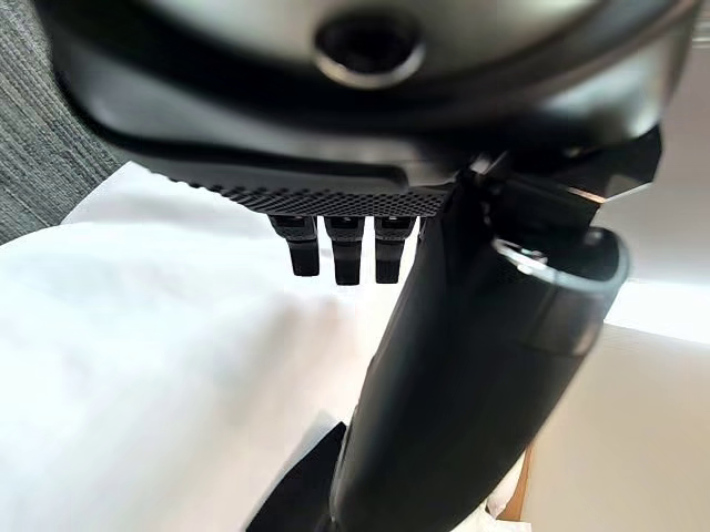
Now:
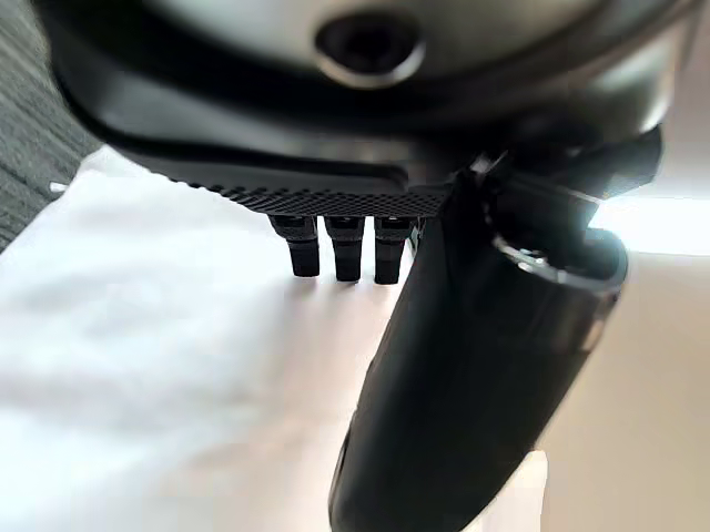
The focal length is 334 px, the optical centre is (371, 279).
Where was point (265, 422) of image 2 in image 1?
hidden
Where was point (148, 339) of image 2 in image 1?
hidden
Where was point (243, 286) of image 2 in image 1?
hidden
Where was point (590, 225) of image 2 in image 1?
on the gripper
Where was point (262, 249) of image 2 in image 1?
hidden
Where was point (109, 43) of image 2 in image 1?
on the gripper
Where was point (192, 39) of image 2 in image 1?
on the gripper
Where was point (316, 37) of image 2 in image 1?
on the gripper
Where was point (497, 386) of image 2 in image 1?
on the gripper
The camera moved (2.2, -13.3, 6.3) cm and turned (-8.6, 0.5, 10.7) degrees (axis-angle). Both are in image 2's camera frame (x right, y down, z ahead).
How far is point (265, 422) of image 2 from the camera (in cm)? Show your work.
Match in image 1: hidden, so can't triangulate
Depth by eye ≈ 17.8 cm
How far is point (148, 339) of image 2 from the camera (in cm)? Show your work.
Match in image 1: hidden, so can't triangulate
Depth by eye ≈ 19.4 cm
